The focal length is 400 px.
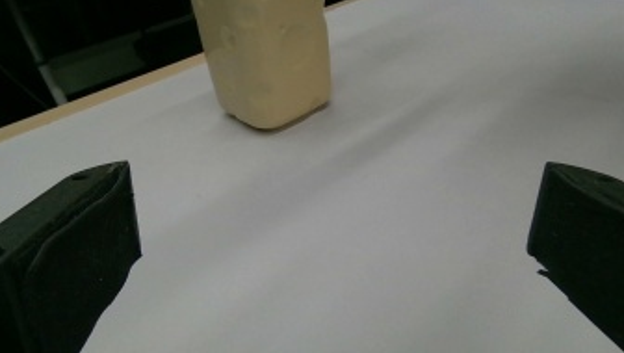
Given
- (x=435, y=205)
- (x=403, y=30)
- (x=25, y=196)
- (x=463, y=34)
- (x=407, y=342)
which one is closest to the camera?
(x=407, y=342)

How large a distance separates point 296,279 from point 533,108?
240mm

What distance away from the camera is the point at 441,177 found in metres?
0.261

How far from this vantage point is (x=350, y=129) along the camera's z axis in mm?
322

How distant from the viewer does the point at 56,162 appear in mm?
326

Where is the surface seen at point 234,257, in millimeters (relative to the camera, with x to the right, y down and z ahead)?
(-43, 45, 222)

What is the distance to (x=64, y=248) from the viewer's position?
0.067m

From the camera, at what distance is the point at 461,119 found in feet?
1.039

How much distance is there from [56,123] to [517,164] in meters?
0.408

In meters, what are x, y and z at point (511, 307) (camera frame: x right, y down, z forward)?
(0.089, 0.059, 0.181)

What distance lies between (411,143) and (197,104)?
21.0cm

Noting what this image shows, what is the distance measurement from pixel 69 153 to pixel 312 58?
22.1 centimetres

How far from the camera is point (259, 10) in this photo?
0.270 m

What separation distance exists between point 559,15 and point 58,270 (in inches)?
23.17

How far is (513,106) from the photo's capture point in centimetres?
32.5

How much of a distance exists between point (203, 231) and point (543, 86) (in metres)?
0.306

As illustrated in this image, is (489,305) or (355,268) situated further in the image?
(355,268)

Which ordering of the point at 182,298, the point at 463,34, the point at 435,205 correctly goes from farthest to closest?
the point at 463,34 → the point at 435,205 → the point at 182,298

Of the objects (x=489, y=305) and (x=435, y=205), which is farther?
(x=435, y=205)

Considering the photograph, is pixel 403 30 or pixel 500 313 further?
pixel 403 30

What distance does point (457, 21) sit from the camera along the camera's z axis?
51.4 cm

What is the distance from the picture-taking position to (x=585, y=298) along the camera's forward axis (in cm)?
7.9

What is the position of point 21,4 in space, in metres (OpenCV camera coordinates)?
(-0.966, -0.571, 1.309)
